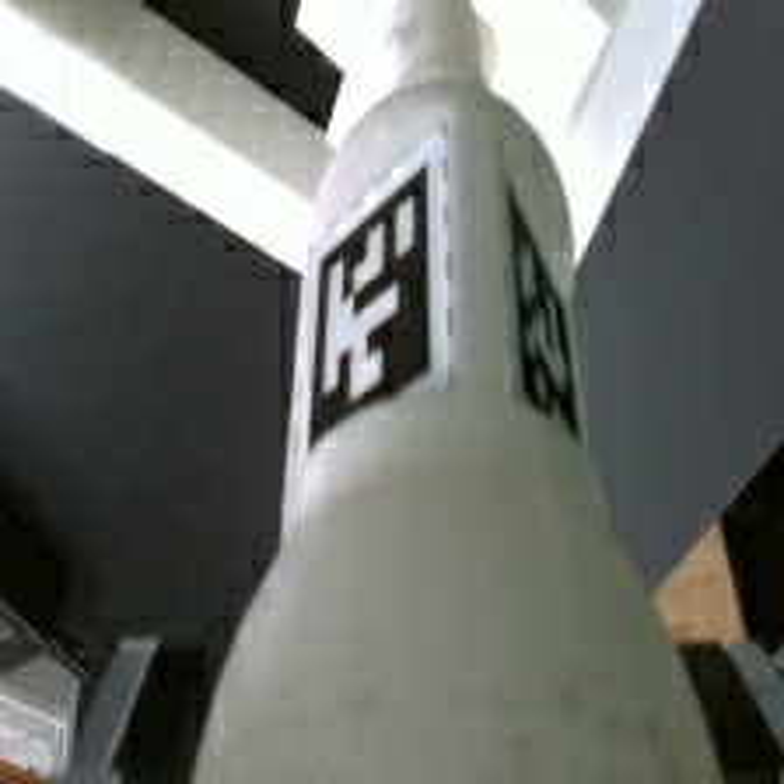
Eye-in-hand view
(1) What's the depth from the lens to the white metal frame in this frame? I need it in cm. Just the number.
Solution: 20.3
